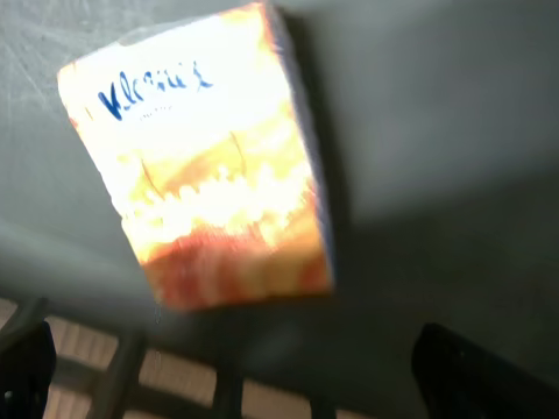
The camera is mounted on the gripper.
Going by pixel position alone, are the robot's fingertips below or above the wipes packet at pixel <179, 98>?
below
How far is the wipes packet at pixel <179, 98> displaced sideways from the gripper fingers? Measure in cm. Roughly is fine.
1 to the left
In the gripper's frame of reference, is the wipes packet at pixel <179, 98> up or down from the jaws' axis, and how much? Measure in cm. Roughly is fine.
6 up
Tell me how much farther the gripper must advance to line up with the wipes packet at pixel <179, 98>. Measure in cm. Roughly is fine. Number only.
2
